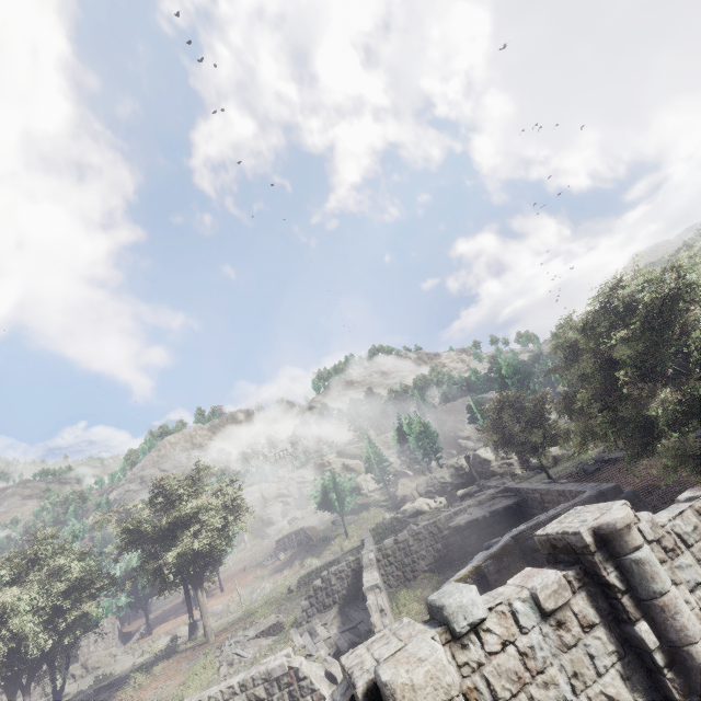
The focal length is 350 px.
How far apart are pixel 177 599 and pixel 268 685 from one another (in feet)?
201

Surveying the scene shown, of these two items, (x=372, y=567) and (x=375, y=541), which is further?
(x=375, y=541)

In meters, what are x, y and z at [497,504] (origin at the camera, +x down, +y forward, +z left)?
(8.91, 20.30, -8.53)

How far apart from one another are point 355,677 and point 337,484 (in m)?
44.9

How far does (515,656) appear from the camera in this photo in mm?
5168

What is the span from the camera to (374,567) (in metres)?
18.1

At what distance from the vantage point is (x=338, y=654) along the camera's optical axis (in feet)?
51.4

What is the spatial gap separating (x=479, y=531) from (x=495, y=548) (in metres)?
10.1

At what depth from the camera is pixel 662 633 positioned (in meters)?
5.34

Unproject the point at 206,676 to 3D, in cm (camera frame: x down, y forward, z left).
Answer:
(1678, 1805, 742)

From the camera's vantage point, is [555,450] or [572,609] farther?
[555,450]

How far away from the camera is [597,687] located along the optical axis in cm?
516

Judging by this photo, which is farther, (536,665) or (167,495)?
(167,495)

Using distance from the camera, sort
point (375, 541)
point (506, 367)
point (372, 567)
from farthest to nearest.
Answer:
point (506, 367) > point (375, 541) > point (372, 567)

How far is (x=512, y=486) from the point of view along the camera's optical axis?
2081 cm

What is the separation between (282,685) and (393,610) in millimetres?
7780

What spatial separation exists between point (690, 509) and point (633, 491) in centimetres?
672

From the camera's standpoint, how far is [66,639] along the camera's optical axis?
19.7m

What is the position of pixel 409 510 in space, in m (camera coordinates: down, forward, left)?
(20.47, 44.72, -7.48)

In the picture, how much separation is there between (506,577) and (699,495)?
21.3 feet

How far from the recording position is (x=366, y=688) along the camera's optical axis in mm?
4488

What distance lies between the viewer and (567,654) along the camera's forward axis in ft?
17.4

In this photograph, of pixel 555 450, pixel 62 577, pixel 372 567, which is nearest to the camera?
pixel 372 567
